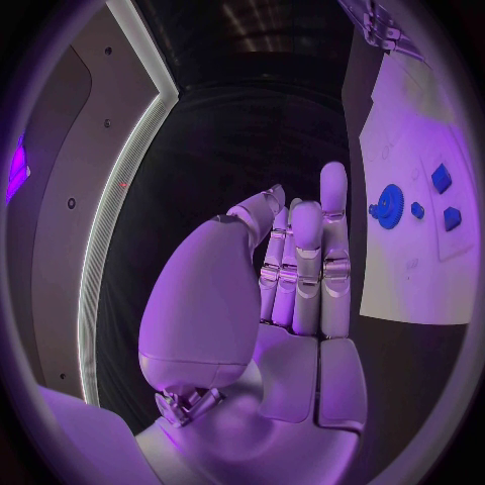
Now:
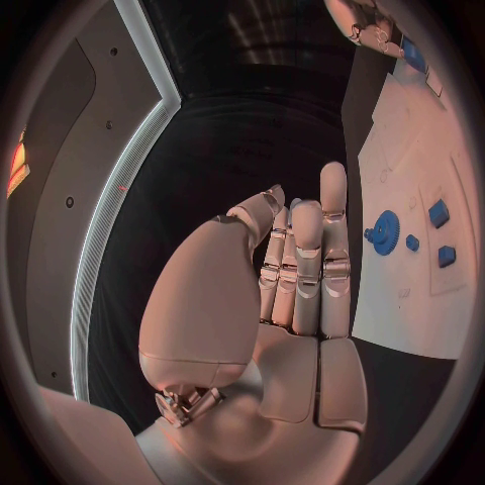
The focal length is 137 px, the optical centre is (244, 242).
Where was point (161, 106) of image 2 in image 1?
[158, 100]
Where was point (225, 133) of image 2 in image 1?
[225, 123]
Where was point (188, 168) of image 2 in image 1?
[189, 159]
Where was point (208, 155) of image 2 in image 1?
[208, 145]
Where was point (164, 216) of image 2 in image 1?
[166, 209]
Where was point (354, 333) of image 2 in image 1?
[362, 311]
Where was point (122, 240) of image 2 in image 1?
[126, 237]
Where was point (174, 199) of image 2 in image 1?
[176, 191]
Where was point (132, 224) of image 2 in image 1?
[135, 220]
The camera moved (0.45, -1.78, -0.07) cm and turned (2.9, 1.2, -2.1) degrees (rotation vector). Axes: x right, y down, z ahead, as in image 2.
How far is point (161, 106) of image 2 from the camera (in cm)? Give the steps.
In image 1: (158, 100)
Lens distortion: too large to triangulate
Estimated depth ~ 103.0 cm
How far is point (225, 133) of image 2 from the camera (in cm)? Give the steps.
In image 1: (225, 123)
Lens distortion: too large to triangulate
Estimated depth ~ 86.2 cm
